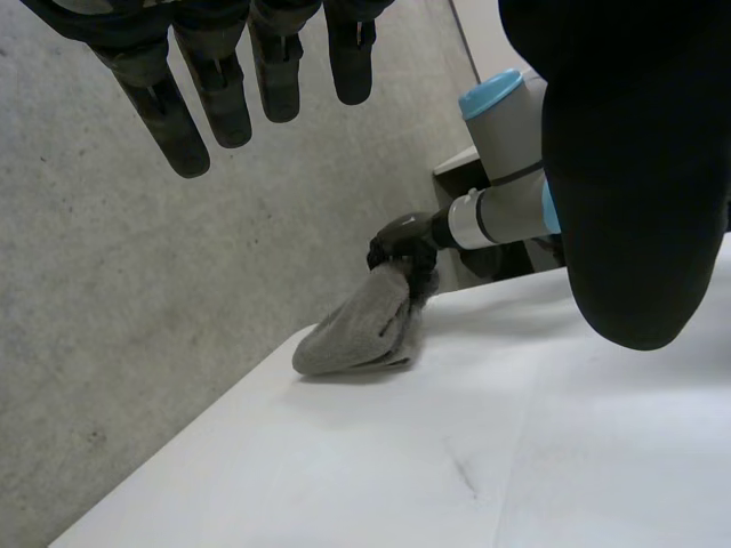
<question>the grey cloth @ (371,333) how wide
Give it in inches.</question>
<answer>That'd be about 4.5 inches.</answer>
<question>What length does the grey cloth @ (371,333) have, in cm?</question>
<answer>19.1 centimetres end to end.</answer>
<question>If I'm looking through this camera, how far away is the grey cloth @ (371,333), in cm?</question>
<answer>55.8 centimetres.</answer>
